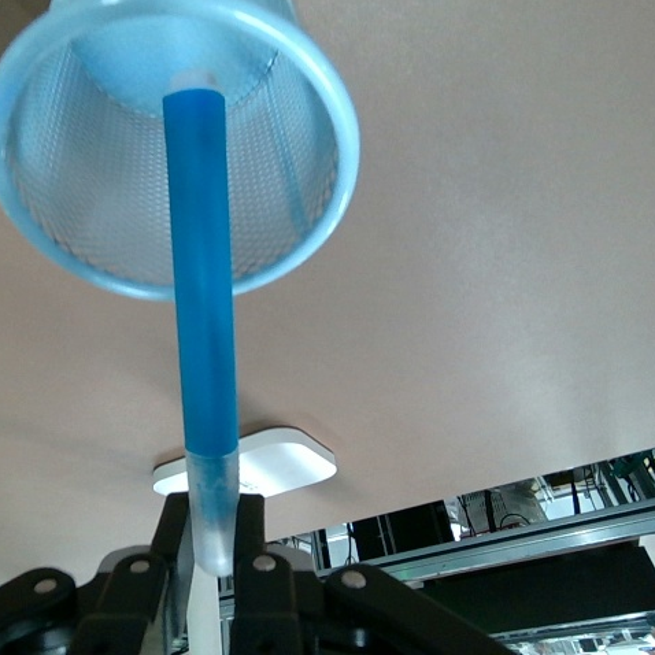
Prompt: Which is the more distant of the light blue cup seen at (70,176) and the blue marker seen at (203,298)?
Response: The light blue cup

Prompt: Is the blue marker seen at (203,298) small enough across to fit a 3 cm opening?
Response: Yes

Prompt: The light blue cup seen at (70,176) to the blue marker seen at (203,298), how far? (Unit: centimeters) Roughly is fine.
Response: 7 cm

